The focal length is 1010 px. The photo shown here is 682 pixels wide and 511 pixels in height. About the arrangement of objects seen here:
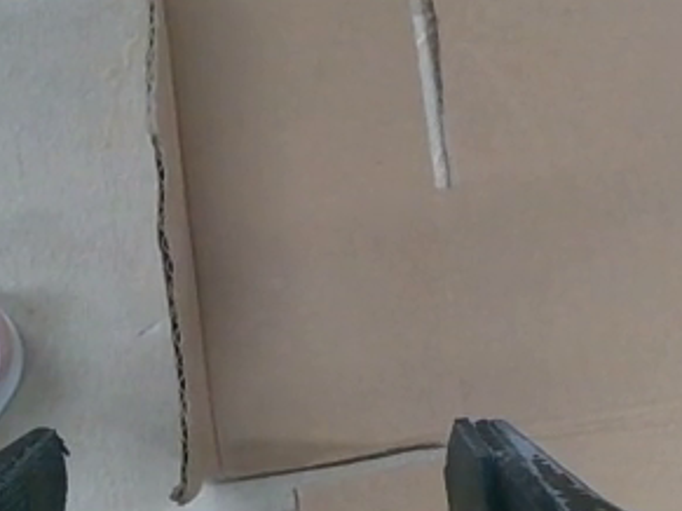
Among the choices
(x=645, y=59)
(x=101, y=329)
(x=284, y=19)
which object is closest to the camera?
(x=101, y=329)

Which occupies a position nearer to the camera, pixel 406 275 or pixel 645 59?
pixel 406 275

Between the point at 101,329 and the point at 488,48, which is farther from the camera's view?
the point at 488,48

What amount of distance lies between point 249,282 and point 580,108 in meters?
0.10

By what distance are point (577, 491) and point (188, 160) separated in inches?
5.44

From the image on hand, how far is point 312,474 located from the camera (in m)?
0.23

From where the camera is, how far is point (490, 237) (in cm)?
24.9

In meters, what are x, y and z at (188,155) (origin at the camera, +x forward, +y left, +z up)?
(0.230, 0.035, 0.023)

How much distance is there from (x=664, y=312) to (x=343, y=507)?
97 millimetres

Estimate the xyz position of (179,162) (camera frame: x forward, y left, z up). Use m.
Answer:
(0.230, 0.037, 0.021)

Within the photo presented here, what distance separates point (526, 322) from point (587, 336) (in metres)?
0.02

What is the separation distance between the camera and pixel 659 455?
10.01 inches

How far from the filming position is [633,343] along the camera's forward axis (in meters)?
0.26

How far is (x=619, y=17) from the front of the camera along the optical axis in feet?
0.88

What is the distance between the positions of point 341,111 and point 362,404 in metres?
0.07

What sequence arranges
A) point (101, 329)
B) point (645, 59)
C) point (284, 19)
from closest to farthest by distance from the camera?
point (101, 329) < point (284, 19) < point (645, 59)

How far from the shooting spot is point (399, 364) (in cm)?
23.8

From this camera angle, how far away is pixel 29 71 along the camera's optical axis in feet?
0.73

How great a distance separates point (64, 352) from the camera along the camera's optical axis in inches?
8.56

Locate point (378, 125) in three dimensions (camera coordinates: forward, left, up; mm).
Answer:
(244, -9, 31)

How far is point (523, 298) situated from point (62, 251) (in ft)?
0.36

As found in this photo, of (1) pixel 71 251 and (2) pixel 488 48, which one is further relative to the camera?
(2) pixel 488 48

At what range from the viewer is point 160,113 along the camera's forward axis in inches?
9.03
